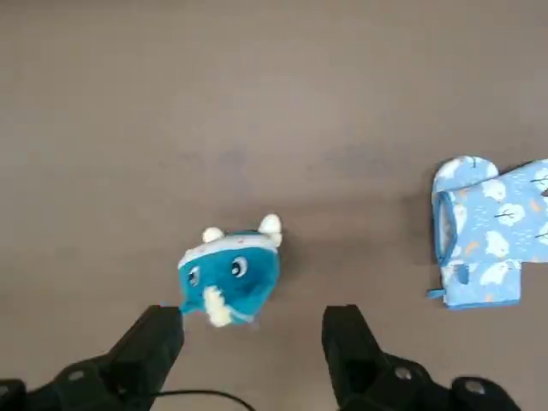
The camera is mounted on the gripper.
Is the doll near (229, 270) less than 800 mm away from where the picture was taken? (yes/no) Yes.
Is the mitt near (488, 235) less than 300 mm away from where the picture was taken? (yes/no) No.
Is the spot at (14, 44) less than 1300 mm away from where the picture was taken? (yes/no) Yes.
